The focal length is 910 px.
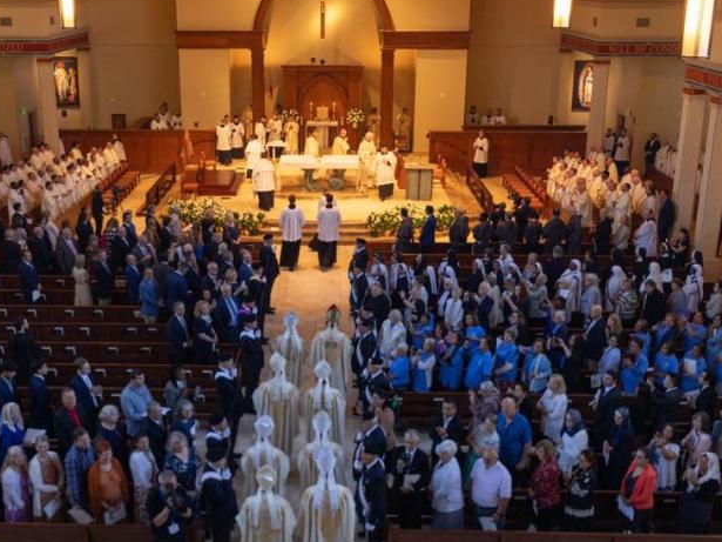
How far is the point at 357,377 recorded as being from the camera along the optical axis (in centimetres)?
1251

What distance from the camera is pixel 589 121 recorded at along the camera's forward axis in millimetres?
24659

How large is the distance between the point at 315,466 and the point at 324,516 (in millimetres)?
733

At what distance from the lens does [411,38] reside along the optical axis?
2678 cm

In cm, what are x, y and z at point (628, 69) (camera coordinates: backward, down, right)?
(-2530, -558, 743)

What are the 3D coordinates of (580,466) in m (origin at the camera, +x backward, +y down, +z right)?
(-8.74, 1.85, 2.08)

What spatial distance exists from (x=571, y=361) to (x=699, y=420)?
2.46m

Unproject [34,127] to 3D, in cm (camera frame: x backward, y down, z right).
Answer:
(-2598, -418, -952)

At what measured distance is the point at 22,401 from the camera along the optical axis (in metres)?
10.7

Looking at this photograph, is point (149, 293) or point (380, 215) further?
point (380, 215)

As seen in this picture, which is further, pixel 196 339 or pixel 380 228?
pixel 380 228

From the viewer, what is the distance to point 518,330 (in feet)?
38.2

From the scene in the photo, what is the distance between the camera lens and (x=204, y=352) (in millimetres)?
11826

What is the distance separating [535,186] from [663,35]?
508 centimetres

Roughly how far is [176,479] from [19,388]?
365 cm

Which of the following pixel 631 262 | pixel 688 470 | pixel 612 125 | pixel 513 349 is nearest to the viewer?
pixel 688 470

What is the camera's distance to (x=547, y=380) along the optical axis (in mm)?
10738

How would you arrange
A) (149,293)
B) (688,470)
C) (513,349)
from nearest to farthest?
(688,470)
(513,349)
(149,293)

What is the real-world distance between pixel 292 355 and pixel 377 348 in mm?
1097

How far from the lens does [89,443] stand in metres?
8.84

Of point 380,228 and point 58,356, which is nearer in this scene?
point 58,356

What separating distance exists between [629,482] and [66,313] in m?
8.13

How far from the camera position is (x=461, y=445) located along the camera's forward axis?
9.61 meters
